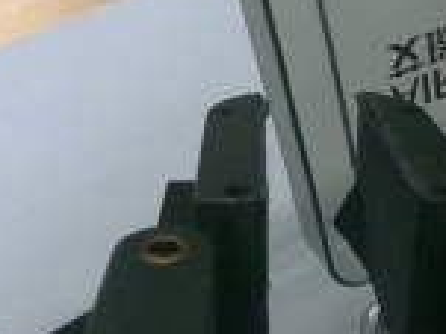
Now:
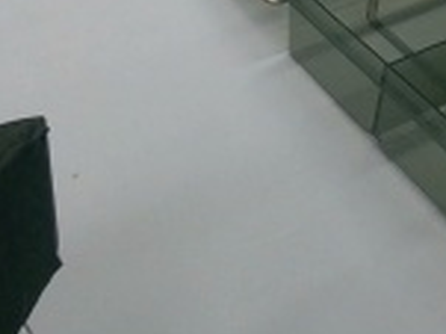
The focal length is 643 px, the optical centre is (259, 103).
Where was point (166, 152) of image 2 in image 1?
out of view
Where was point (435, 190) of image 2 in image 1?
out of view
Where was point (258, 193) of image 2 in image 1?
out of view
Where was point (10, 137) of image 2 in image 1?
on the gripper
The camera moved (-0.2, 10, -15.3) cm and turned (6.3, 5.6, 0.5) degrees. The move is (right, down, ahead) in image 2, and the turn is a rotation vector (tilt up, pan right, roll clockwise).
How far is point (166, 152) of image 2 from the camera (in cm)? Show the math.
In image 1: out of view, so can't triangulate
Estimated depth ~ 25.0 cm
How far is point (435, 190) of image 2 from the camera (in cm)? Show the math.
In image 1: out of view, so can't triangulate
Estimated depth ~ 23.1 cm
